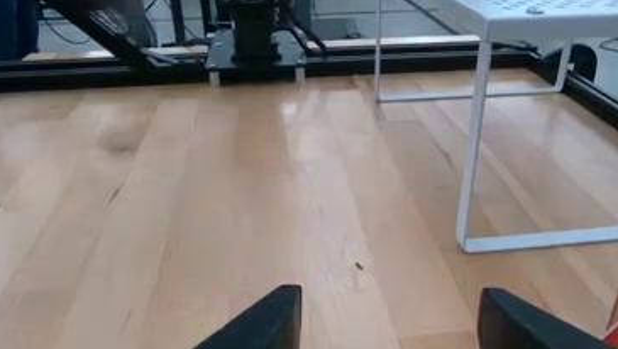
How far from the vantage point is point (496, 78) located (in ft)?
2.29

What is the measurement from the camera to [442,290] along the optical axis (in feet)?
1.07

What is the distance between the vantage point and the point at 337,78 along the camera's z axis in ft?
2.35

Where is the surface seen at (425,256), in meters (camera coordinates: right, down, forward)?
(0.078, 0.055, 0.360)

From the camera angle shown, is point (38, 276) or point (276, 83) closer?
point (38, 276)

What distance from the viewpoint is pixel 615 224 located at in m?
0.38

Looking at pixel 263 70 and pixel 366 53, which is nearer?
pixel 263 70

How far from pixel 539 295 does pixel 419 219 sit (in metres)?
0.11

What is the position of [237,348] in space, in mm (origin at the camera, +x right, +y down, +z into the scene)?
(-10, 24, 76)

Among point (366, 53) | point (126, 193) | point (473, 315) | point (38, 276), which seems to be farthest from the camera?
point (366, 53)

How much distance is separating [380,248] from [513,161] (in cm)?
18.5

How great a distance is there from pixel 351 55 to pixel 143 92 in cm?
27.2

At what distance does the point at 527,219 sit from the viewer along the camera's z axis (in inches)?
15.61

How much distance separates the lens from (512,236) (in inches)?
14.68

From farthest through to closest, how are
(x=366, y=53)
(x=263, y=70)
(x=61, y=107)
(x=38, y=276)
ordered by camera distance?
(x=366, y=53) → (x=263, y=70) → (x=61, y=107) → (x=38, y=276)

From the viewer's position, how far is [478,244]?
0.37 m

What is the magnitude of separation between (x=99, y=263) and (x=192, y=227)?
0.222 ft

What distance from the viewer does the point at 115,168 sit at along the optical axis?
500 millimetres

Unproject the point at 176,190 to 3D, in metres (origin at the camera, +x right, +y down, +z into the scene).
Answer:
(-0.107, 0.014, 0.457)

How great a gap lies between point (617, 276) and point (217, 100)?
0.46 metres

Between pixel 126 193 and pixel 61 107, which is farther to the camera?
pixel 61 107

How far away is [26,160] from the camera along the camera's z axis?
0.52 m

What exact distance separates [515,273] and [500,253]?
0.02 metres
